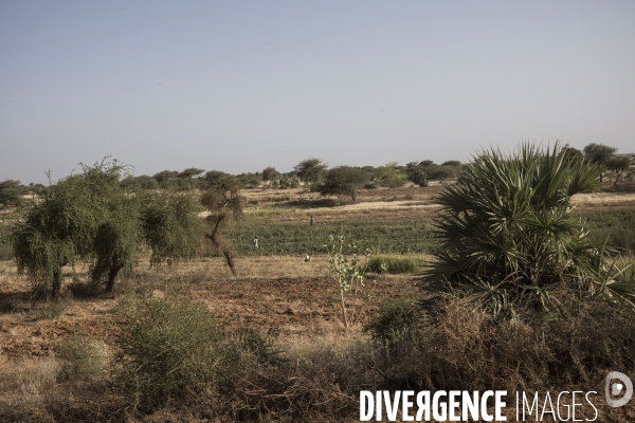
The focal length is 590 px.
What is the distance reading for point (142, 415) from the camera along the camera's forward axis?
6.21 metres

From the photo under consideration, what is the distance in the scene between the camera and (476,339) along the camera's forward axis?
6.23 metres

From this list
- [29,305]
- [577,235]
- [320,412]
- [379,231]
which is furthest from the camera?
[379,231]

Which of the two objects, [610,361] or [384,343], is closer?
[610,361]

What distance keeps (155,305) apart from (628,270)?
6159 mm

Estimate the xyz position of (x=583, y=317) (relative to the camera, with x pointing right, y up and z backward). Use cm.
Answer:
(290, -116, -643)

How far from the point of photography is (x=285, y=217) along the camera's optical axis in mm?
60594

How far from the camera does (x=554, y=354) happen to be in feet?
20.1

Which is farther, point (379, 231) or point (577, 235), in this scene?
point (379, 231)

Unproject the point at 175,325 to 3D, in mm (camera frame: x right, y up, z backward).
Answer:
(-1556, -1244, -6441)

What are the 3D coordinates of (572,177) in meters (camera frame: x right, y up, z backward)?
(3.61, 0.49, -8.37)

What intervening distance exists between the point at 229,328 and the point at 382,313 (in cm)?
611

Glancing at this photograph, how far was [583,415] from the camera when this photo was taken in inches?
221

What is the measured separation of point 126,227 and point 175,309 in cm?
1450

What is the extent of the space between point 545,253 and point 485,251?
31.6 inches

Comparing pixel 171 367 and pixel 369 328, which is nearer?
pixel 171 367

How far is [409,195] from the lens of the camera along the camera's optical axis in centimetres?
7712

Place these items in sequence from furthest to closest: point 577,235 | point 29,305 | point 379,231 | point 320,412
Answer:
point 379,231 → point 29,305 → point 577,235 → point 320,412

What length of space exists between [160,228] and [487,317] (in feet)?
56.1

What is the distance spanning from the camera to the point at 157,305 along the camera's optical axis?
6.64 m

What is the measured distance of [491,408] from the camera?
5.92 m

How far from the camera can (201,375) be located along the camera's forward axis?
6312 mm

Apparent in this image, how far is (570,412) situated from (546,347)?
0.68 meters
